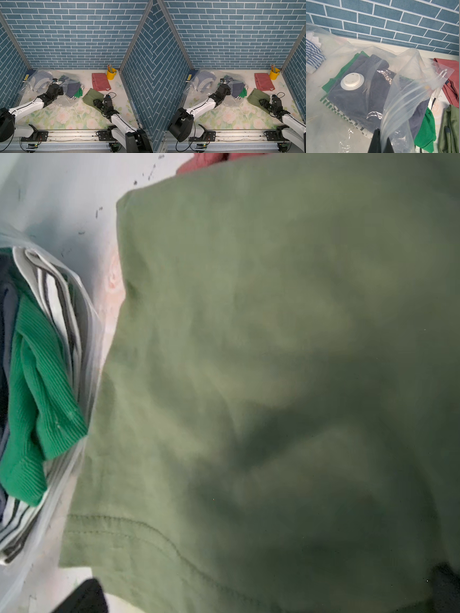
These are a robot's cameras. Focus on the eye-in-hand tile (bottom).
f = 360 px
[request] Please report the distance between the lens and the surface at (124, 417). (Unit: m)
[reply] around 0.183 meters
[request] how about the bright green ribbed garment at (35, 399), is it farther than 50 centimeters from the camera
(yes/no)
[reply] no
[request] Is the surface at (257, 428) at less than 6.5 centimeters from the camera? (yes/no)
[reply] no
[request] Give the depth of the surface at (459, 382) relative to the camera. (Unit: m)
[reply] around 0.090 meters
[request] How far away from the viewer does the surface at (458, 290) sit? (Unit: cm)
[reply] around 9.2 centimeters
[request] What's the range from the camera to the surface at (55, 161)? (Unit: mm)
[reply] around 330 millimeters
